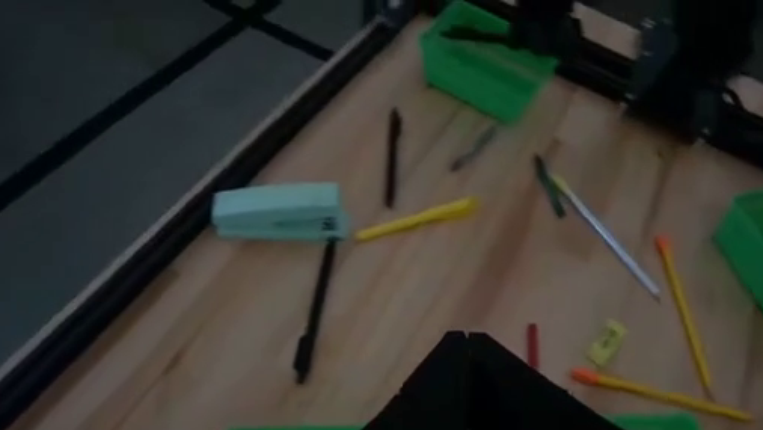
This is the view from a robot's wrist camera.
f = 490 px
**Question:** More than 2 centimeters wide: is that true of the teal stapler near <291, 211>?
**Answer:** yep

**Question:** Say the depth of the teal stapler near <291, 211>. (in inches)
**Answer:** approx. 17.2 inches

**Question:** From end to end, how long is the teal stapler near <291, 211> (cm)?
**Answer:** approx. 11.5 centimeters

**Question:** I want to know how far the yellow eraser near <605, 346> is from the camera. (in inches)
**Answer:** approx. 18.1 inches

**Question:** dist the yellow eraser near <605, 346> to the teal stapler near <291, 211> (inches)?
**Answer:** approx. 12.4 inches

